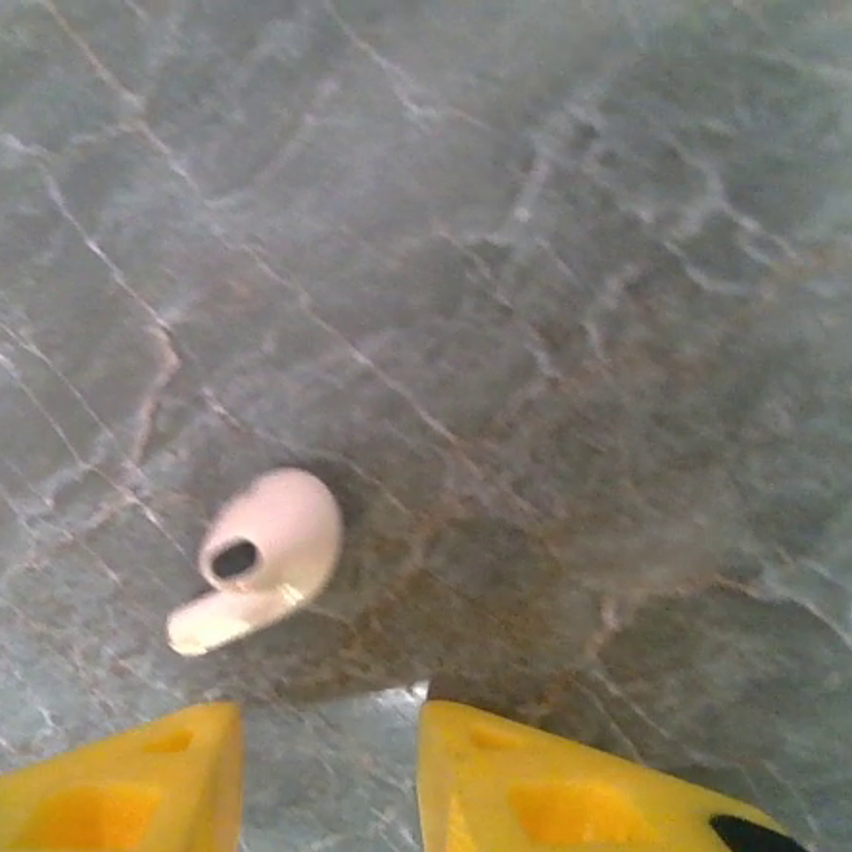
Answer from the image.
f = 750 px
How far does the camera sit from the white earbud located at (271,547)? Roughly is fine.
0.08 metres.
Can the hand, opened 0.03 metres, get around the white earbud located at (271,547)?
Yes.
